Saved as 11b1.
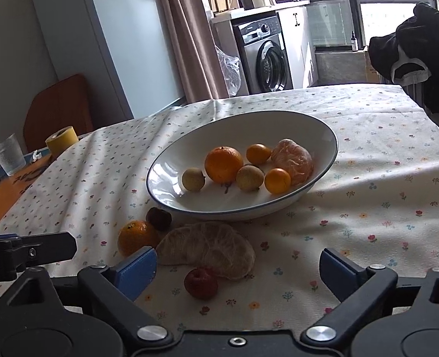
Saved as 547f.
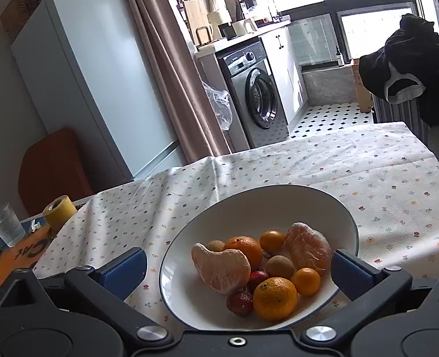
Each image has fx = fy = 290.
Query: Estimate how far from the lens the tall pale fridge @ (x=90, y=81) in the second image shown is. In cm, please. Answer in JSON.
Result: {"estimate_cm": 97.4}
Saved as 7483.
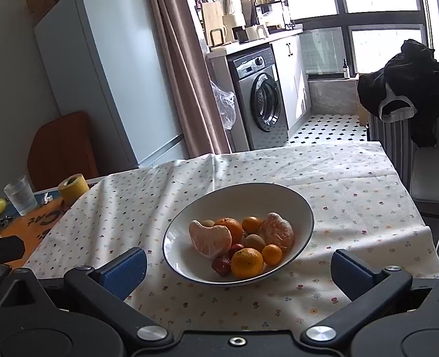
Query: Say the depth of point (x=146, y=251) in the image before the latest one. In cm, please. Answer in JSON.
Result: {"estimate_cm": 38.9}
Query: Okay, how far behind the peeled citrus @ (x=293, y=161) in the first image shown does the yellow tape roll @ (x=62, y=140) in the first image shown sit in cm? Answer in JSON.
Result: {"estimate_cm": 32.2}
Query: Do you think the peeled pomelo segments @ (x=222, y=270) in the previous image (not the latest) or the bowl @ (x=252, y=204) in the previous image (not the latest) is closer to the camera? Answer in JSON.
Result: {"estimate": "peeled pomelo segments"}
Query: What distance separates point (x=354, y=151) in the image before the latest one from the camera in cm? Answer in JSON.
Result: {"estimate_cm": 43.0}
